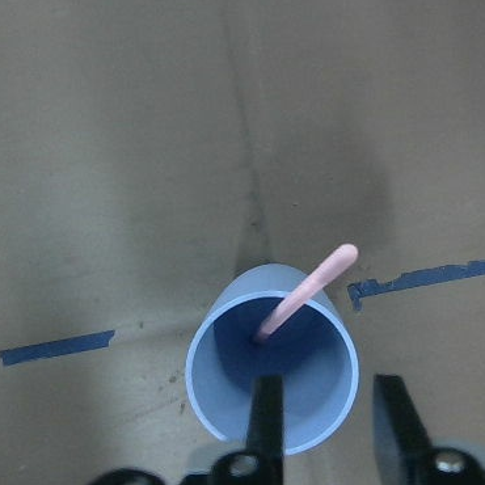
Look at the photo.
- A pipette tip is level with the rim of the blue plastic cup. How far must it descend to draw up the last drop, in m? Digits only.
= 0.10
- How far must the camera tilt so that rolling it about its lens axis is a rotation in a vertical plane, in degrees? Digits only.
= 77
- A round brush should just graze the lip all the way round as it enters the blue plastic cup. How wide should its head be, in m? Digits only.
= 0.07
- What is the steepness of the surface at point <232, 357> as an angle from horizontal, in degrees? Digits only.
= 85
